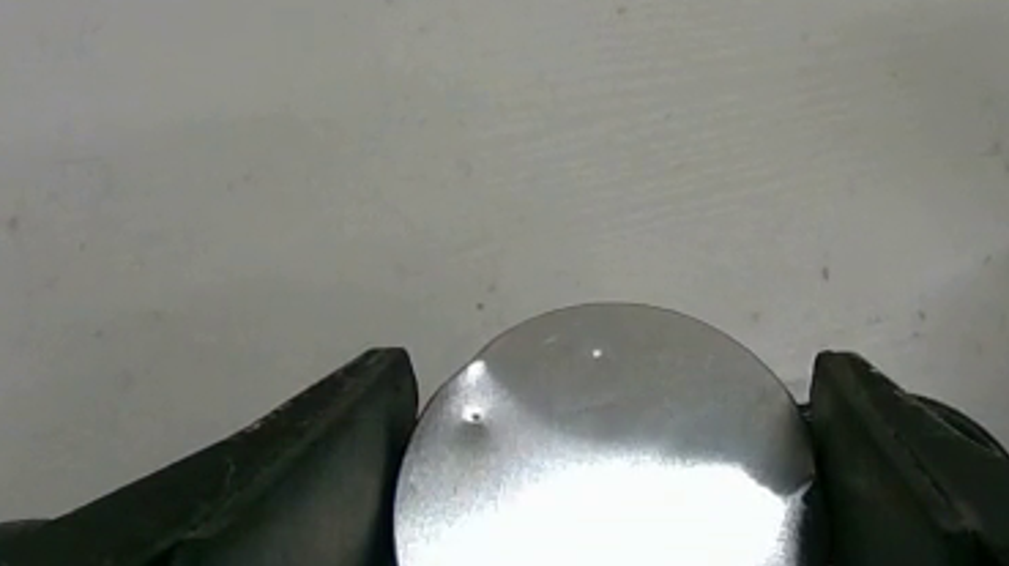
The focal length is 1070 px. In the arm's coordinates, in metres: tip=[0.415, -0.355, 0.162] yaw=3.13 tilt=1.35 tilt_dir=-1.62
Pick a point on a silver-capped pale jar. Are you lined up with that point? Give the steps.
Silver-capped pale jar: pixel (605, 531)
Going straight down, the gripper lands at: (611, 377)
Error right in the image ≈ -0.001 m
Error up in the image ≈ -0.022 m
Image right, in the arm's axes = (cos(yaw), sin(yaw)) = (cos(3.13), sin(3.13)) = (-1.000, 0.012)
Image up, in the arm's axes = (-sin(yaw), cos(yaw)) = (-0.012, -1.000)
Move = error right × image right + error up × image up = -0.001 × (-1.000, 0.012) + (-0.022) × (-0.012, -1.000) = (0.001, 0.022) m
Target = tip + move = (0.415, -0.355) + (0.001, 0.022) = (0.416, -0.333) m
Distance to move = √(0.001² + 0.022²) = 0.022 m
Lined up (within 0.02 m)? 0.022 ≥ 0.02, so no
